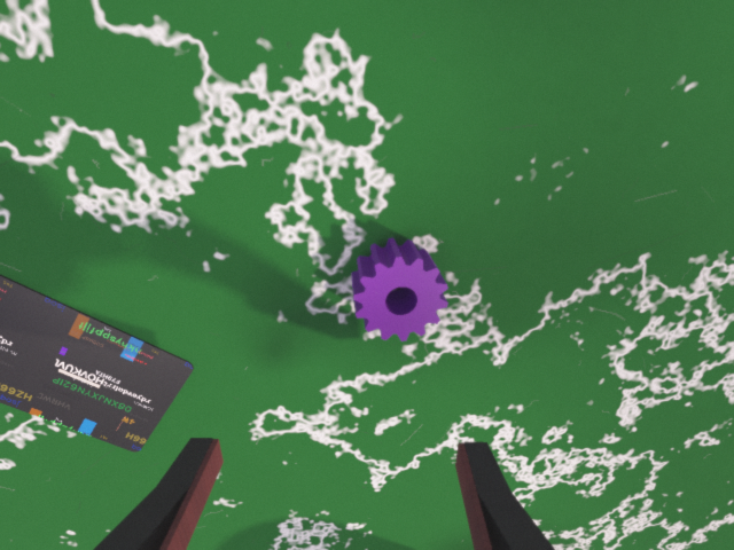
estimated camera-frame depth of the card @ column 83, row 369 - 14.3 cm
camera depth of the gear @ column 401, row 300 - 13.3 cm
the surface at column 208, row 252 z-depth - 12.9 cm
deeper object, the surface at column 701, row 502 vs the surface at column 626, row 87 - the surface at column 701, row 502
